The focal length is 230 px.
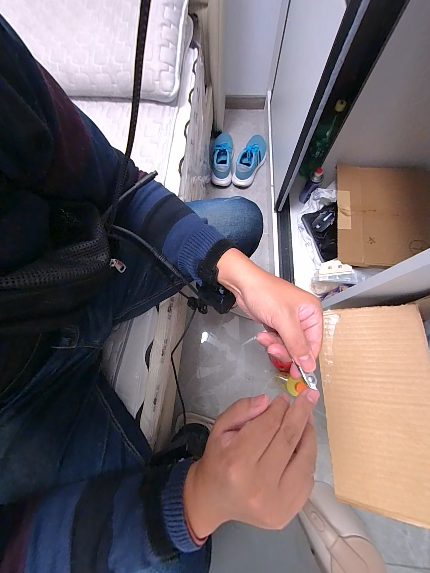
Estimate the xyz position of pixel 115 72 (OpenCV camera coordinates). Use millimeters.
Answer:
(-282, -605, 639)

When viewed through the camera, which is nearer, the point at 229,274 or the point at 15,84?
the point at 15,84

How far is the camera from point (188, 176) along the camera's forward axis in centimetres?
67.3

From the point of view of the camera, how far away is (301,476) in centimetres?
20.0

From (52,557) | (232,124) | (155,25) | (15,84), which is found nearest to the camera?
(15,84)

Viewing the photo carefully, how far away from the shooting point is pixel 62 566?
22.7 centimetres

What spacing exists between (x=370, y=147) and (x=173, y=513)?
3.640 ft

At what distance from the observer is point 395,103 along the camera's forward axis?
666 mm

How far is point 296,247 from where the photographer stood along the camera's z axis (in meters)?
0.934

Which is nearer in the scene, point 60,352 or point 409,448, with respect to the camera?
point 409,448

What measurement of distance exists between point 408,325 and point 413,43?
0.691 metres

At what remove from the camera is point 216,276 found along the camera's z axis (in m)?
0.325

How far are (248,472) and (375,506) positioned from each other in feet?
0.671

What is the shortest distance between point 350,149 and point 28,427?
116.2 cm

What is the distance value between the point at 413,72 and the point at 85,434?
42.94 inches

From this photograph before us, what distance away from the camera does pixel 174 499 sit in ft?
0.810

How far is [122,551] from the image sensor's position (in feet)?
0.751

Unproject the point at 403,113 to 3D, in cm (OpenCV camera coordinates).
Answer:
(57.9, -53.0, 69.3)

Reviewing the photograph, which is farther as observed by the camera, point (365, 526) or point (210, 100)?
point (210, 100)

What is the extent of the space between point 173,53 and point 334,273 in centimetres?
80.2

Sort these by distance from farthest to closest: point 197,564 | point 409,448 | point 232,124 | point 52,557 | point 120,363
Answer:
point 232,124
point 120,363
point 197,564
point 409,448
point 52,557

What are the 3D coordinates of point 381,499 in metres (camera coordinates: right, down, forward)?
(0.197, 0.251, 0.267)

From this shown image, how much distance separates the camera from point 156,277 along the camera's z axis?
42.4 centimetres
